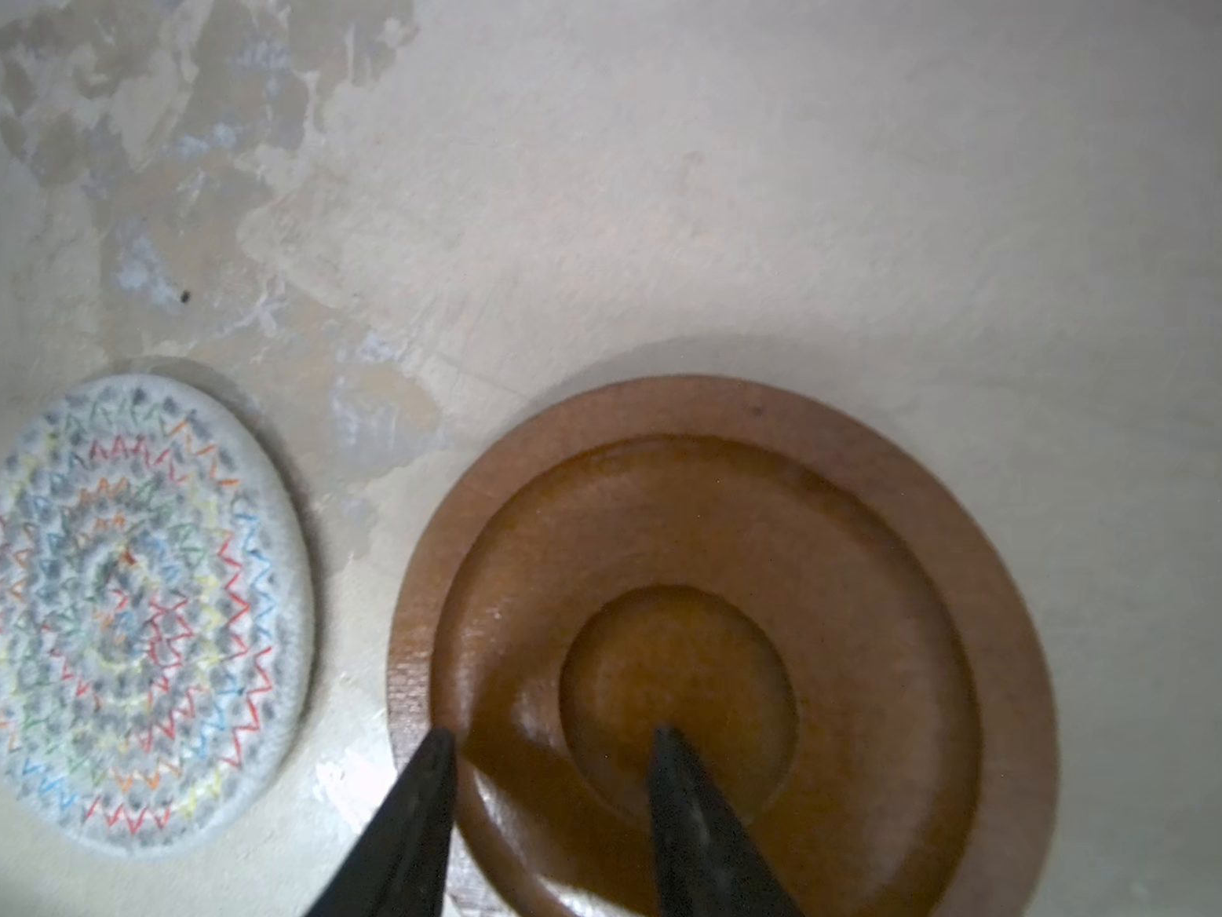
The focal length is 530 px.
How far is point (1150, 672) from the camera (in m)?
0.084
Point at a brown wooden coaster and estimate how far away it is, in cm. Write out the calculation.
Location: (694, 557)
Edge pixels: (389, 656), (1043, 660)
Apparent span = √((1043 - 389)² + (660 - 656)²) = 654 px
Real span ≈ 11.1 cm
Distance from the camera = focal length · real span / apparent span = 530 · 11.1 / 654 = 9.0 cm
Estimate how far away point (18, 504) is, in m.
0.136
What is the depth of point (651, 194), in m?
0.105
